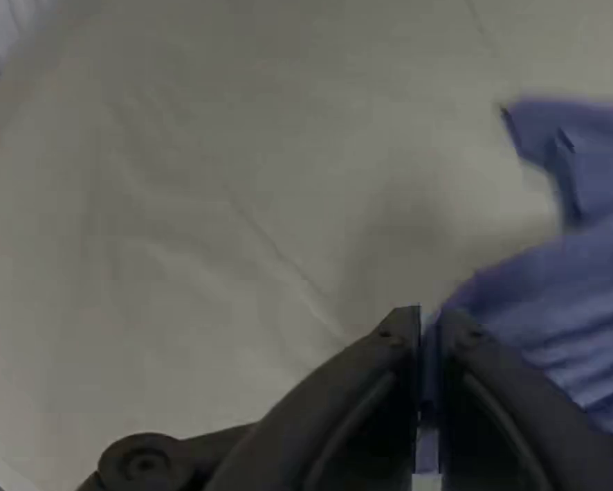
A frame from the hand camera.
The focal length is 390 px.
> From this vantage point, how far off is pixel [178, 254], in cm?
Approximately 30 centimetres
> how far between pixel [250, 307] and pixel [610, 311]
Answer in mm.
Approximately 231 millimetres
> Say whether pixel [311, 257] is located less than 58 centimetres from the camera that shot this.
Yes
